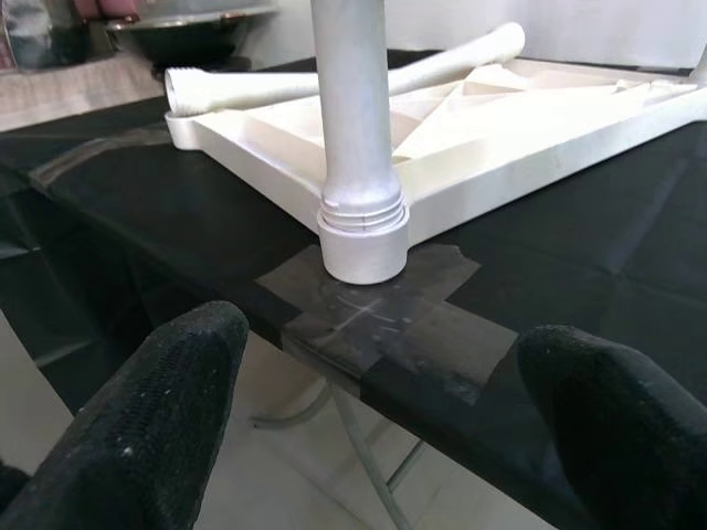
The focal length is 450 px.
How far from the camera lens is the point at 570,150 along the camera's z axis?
364mm

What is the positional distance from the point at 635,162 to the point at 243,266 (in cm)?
35.7

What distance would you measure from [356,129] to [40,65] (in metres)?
1.177

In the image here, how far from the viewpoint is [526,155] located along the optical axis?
33.3cm

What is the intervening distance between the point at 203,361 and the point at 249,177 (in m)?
0.341

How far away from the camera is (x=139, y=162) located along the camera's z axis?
0.484 metres

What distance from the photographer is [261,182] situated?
0.375m

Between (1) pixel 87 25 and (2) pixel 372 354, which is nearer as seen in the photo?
(2) pixel 372 354

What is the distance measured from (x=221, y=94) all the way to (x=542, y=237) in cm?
36.1

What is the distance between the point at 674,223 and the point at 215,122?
420 mm

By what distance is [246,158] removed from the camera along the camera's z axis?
1.255ft

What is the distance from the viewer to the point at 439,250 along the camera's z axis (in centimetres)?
30.5

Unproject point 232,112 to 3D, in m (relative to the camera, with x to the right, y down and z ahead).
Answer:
(-0.129, -0.160, 0.474)

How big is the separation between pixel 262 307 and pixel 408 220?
0.104m

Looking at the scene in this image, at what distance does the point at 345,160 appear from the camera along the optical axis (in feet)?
0.794

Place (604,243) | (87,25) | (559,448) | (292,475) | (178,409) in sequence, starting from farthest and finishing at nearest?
1. (87,25)
2. (292,475)
3. (604,243)
4. (559,448)
5. (178,409)

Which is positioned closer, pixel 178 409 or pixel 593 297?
pixel 178 409

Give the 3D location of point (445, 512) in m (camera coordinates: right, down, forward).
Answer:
(0.166, 0.454, 0.814)

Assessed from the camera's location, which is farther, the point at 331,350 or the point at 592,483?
the point at 331,350

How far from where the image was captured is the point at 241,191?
41.0cm

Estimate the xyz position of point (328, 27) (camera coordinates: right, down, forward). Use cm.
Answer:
(-1.2, -10.8, 20.5)

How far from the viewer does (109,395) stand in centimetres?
6.5

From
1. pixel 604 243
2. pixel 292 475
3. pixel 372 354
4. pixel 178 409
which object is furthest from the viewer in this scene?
pixel 292 475
